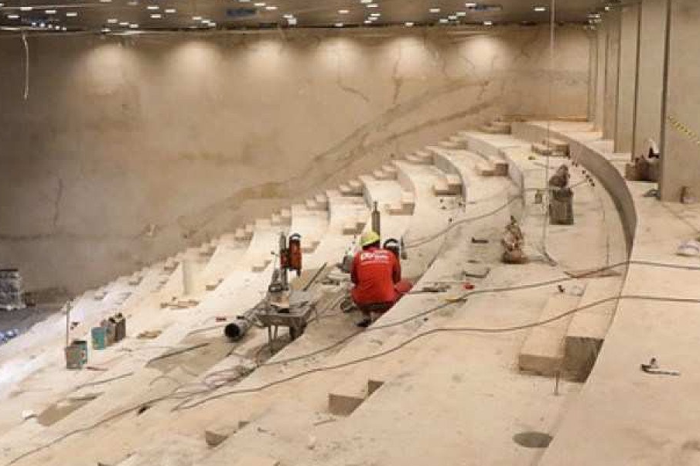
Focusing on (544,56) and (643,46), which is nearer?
(643,46)

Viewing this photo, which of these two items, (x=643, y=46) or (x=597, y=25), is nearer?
(x=643, y=46)

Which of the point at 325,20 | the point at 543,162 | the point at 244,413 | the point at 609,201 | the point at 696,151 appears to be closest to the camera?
the point at 244,413

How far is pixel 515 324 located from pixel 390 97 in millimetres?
13413

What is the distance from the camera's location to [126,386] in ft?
29.5

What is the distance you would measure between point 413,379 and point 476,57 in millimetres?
14614

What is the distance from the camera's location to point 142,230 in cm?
2017

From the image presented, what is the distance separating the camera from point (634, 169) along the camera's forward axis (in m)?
10.6

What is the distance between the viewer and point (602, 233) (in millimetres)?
9235

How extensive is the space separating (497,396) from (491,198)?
7.59 m

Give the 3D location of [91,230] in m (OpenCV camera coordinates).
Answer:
(-5.38, -0.05, 20.19)

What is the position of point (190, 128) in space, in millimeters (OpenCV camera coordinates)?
(-3236, -2105, 19881)

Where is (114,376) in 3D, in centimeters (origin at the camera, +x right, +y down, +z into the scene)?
(-238, 146, 977)

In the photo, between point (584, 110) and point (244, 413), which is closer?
point (244, 413)

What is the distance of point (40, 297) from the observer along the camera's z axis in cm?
2018

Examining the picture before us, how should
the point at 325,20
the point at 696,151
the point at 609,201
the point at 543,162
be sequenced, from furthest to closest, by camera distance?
1. the point at 325,20
2. the point at 543,162
3. the point at 609,201
4. the point at 696,151

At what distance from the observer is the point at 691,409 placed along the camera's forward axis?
12.9 ft

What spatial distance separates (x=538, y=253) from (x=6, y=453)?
4687 millimetres

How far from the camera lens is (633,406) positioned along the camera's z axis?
3.96 metres

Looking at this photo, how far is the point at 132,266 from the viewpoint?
20221 mm

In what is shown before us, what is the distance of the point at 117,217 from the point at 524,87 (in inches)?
336

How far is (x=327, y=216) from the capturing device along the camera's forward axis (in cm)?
1748

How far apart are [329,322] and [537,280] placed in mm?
2058
